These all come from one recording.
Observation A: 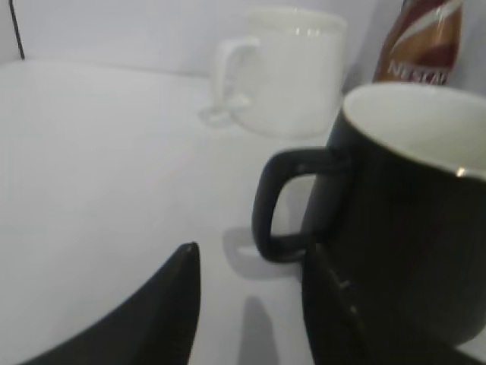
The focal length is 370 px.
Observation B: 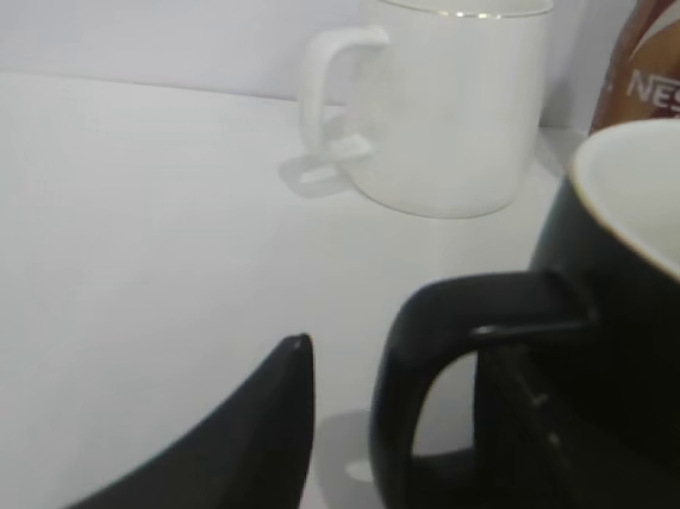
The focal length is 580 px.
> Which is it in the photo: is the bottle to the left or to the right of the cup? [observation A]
right
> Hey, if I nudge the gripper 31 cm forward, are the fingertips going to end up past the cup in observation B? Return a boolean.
true
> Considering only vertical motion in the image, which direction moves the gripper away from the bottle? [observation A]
down
